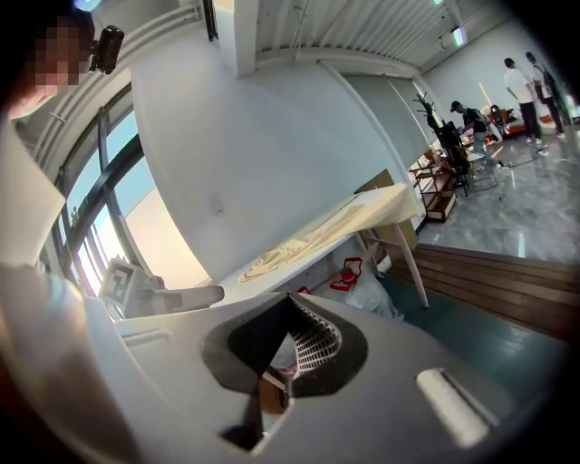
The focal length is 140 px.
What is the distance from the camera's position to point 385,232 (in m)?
1.228

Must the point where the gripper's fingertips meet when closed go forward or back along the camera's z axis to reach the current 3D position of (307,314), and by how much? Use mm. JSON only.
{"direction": "back", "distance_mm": 28}

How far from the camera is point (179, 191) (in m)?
0.913

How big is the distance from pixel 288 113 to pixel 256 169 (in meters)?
0.658

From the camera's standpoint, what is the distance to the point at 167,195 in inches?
34.99

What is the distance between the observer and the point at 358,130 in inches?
48.49

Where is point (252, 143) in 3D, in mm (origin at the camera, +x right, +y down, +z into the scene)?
(-325, -710, 1018)

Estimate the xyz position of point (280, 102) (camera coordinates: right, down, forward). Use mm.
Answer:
(-104, -1213, 1045)

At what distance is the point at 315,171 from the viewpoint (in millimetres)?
1140

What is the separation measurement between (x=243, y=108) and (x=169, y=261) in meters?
1.698

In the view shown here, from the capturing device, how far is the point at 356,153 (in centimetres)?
122.8

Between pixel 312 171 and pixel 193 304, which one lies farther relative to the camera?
pixel 312 171

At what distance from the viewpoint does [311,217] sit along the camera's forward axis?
1143 mm

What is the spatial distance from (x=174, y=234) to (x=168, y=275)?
0.492 meters

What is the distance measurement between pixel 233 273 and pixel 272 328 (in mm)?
1028

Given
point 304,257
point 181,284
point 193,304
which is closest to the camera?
point 193,304

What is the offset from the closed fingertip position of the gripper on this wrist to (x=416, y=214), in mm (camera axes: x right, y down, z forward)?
(470, -105, 295)

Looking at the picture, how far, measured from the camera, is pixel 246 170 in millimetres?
1021

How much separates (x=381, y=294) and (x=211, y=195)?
1281 mm

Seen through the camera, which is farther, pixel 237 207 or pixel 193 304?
pixel 237 207

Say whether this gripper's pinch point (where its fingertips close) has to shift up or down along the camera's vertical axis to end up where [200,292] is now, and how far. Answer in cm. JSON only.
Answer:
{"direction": "down", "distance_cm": 3.6}

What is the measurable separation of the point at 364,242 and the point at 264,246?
2.638 ft

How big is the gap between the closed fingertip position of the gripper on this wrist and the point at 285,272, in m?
0.359

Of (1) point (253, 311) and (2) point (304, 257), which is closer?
(1) point (253, 311)

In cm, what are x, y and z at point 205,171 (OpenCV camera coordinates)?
(-69.3, -45.7, 95.4)

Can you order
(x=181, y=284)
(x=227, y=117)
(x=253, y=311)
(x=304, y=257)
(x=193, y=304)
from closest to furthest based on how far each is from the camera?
(x=253, y=311), (x=193, y=304), (x=304, y=257), (x=227, y=117), (x=181, y=284)

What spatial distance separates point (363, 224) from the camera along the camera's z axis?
16.34 inches
